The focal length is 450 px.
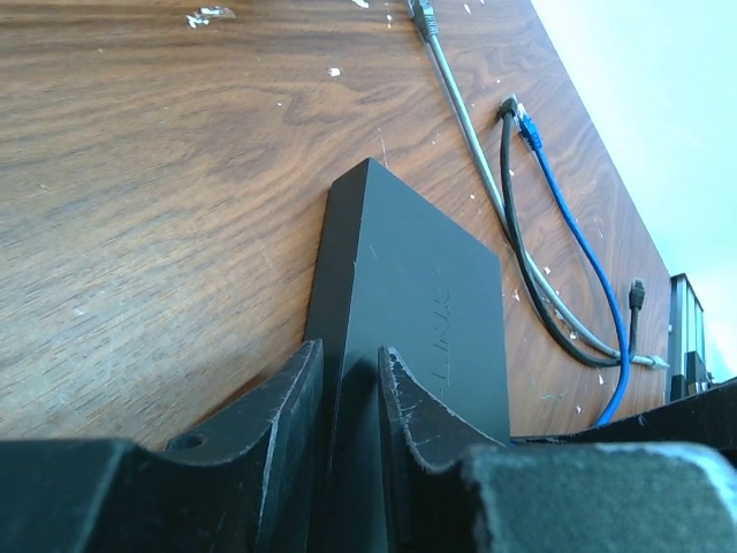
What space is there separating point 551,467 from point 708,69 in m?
0.78

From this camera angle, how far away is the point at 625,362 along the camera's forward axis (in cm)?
36.7

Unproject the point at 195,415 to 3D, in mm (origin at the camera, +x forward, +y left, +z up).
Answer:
(132, 53, -40)

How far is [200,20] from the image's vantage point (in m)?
0.18

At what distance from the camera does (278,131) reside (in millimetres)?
193

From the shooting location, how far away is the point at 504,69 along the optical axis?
43.6cm

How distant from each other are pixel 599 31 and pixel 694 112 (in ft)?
0.58

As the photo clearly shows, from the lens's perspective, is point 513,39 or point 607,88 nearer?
point 513,39

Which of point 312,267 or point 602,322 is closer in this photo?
point 312,267

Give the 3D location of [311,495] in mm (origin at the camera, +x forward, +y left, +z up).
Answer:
(128, 18, -62)

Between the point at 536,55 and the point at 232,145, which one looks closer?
the point at 232,145

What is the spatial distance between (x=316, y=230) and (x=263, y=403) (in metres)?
0.11

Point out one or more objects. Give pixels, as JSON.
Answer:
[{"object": "grey cord", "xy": [461, 115]}, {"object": "blue cord", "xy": [582, 242]}, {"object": "black cord", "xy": [507, 196]}]

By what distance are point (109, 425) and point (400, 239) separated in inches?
4.53

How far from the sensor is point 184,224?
149mm

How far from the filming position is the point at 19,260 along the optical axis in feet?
0.37

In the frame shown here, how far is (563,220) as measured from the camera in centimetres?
41.2

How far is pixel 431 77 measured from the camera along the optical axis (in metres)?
0.31
